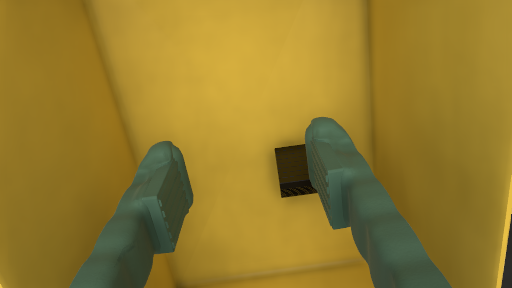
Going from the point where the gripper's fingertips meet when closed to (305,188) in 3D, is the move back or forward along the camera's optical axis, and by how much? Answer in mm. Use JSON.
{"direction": "forward", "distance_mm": 36}

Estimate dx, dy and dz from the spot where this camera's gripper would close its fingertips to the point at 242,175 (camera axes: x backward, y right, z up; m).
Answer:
(-0.066, -0.004, -0.010)

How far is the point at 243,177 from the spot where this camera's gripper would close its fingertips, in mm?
68

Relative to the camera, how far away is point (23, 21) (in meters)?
0.14

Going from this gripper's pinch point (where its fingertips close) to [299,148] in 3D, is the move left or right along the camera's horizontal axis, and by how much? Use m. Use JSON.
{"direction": "right", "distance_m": 0.029}

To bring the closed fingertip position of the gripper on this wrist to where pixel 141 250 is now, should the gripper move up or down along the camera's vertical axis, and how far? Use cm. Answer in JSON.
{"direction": "down", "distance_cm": 2.5}

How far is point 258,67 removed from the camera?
215 mm

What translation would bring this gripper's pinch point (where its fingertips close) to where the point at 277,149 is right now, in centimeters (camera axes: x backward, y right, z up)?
(-5.7, 1.6, 0.6)

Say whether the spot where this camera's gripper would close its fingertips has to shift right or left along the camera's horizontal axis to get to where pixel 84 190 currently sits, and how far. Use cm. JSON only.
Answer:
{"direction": "left", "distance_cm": 6.9}

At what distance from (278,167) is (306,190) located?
0.02 meters

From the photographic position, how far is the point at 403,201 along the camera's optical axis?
0.20 meters

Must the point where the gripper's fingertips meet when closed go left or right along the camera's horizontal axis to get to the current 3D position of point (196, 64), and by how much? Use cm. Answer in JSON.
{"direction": "left", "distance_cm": 2.8}

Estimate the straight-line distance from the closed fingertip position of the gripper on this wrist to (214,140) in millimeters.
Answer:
61

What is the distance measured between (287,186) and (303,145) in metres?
0.04

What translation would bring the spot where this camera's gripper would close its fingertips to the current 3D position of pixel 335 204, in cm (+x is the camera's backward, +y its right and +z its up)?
(3.5, 3.2, -1.2)

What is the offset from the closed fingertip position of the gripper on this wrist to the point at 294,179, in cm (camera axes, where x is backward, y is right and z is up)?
(-2.4, 2.3, -0.9)

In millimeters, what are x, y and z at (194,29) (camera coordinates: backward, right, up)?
(-205, -31, 59)

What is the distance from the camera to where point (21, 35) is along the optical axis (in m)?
0.14

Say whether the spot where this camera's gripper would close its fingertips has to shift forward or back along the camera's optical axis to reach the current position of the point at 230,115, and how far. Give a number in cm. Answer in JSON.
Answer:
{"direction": "forward", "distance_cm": 5.0}

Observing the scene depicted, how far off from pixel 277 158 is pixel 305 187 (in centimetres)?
2.6
